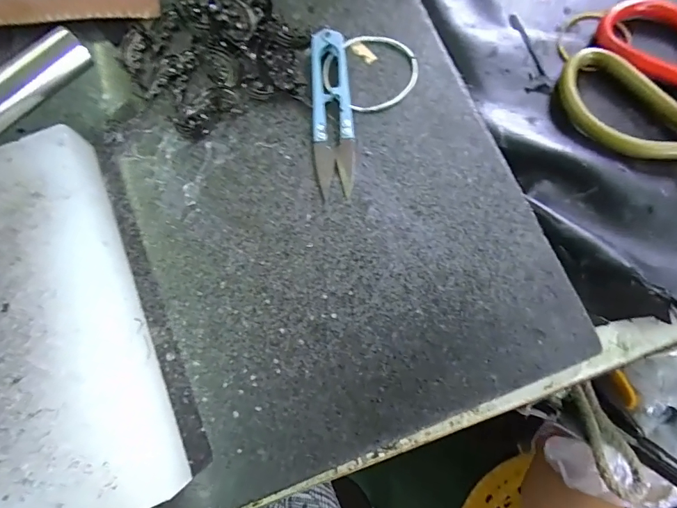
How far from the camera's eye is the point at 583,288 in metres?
0.218

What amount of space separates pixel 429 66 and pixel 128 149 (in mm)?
189

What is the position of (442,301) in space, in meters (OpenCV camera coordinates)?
(0.056, 0.026, 0.209)

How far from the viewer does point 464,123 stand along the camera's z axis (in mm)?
231

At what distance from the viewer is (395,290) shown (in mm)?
211

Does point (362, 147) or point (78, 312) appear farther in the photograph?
point (362, 147)

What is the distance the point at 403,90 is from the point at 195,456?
0.234m

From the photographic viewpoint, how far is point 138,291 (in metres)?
0.213

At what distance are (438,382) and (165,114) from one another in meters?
0.221

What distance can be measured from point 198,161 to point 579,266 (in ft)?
0.743

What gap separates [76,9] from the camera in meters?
0.242

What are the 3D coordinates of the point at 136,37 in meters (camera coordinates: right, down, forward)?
(-0.128, -0.137, 0.246)

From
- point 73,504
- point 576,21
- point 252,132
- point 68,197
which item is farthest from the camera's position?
point 576,21

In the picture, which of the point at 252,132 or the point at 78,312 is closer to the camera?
the point at 78,312

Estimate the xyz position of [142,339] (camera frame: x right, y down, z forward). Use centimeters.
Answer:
(-9.9, 4.3, 19.7)

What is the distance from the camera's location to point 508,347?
0.203 m

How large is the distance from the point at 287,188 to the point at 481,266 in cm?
11.7

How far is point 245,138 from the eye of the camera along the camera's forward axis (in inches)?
9.15

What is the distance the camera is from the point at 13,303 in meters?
0.188

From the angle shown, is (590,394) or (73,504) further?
(590,394)

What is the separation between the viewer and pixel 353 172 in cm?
22.4

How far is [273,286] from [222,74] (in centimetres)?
13.6

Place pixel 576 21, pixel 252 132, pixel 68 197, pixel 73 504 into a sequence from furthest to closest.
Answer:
1. pixel 576 21
2. pixel 252 132
3. pixel 68 197
4. pixel 73 504
